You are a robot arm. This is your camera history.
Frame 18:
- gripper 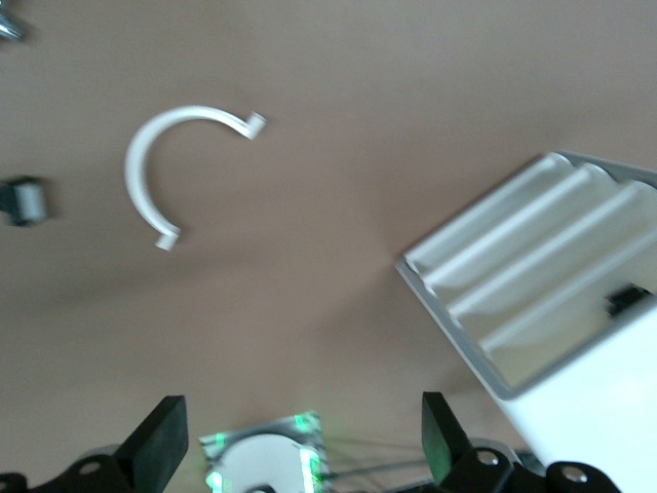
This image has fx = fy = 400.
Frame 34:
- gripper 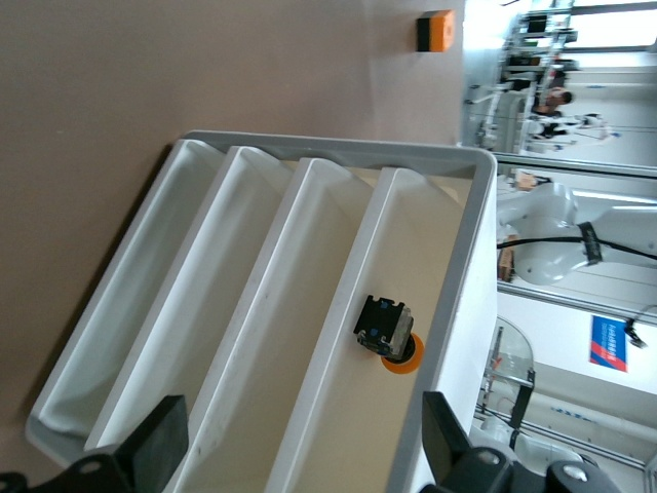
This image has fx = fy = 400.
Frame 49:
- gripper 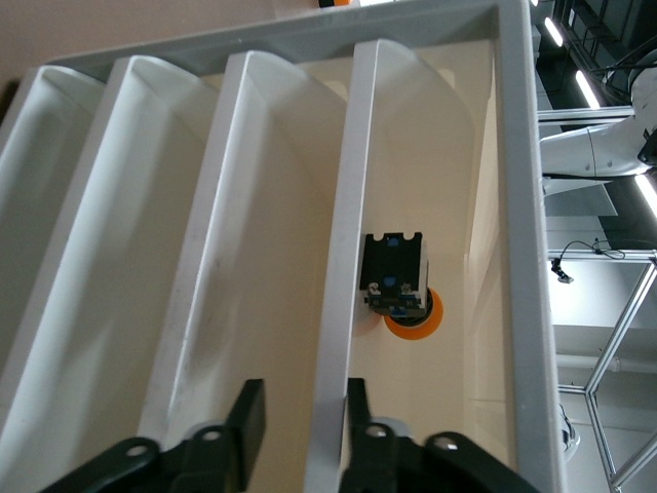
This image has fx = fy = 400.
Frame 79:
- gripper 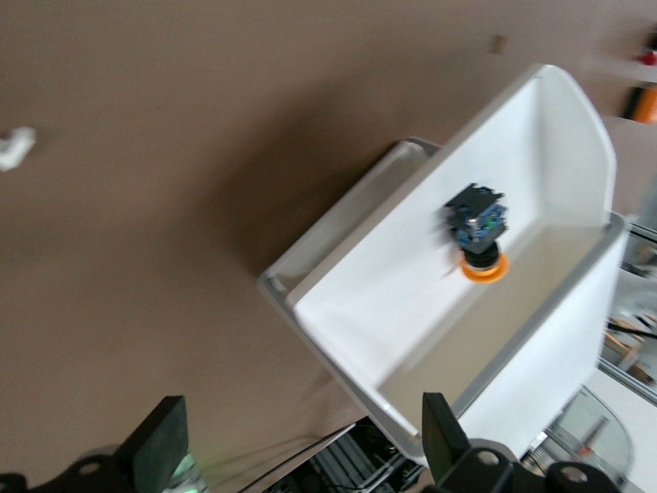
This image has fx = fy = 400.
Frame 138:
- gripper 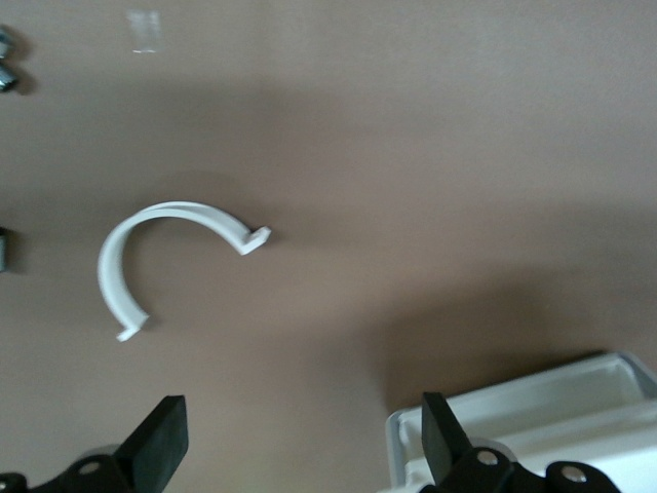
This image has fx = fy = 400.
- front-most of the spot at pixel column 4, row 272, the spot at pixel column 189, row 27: the spot at pixel column 189, row 27
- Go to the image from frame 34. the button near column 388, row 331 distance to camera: 28 cm
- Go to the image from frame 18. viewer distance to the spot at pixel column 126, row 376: 57 cm
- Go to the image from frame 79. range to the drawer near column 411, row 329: 41 cm
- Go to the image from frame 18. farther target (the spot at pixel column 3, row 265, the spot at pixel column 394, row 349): the spot at pixel column 394, row 349
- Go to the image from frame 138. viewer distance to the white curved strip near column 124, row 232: 37 cm
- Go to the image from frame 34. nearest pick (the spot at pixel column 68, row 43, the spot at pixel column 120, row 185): the spot at pixel column 68, row 43
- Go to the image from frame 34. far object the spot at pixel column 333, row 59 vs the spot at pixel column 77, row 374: the spot at pixel column 333, row 59
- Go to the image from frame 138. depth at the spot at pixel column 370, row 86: 33 cm
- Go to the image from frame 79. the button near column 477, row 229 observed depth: 35 cm
